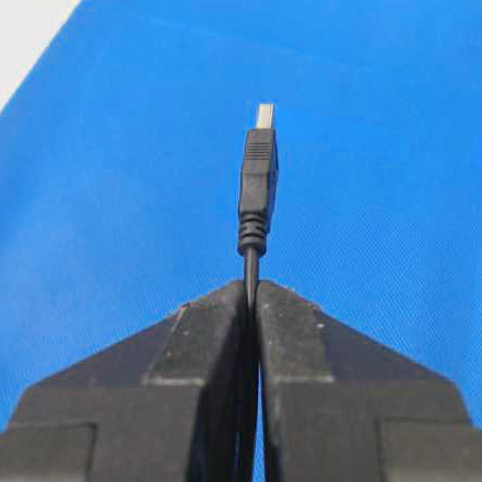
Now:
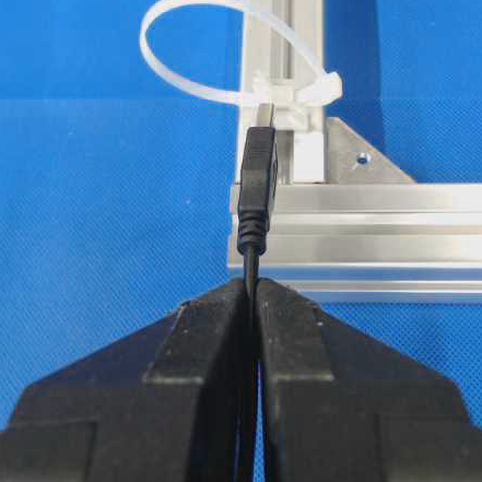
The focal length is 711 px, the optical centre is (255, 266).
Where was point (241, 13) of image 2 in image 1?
out of view
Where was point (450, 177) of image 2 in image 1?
out of view
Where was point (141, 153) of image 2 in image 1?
out of view
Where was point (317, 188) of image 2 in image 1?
out of view
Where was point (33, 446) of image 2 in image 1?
on the gripper
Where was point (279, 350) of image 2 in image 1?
on the gripper
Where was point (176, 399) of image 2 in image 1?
on the gripper
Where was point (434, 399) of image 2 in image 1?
on the gripper
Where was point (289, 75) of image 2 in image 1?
out of view
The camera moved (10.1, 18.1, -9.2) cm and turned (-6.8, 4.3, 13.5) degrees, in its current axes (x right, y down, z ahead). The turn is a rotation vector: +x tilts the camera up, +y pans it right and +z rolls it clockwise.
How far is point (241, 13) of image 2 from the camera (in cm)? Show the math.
Same point in image 1: out of view, so can't triangulate
Depth: about 29.9 cm
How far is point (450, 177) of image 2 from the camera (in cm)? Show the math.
Same point in image 1: out of view, so can't triangulate
Depth: about 25.6 cm
